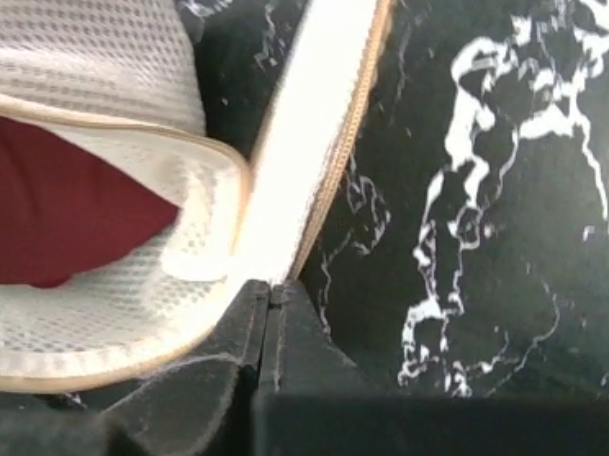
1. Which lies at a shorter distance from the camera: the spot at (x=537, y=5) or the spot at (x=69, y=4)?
The spot at (x=69, y=4)
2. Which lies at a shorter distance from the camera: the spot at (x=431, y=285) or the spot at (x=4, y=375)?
The spot at (x=4, y=375)
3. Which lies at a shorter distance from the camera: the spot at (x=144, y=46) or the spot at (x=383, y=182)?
The spot at (x=144, y=46)
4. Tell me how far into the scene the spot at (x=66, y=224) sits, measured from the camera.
Approx. 255 mm
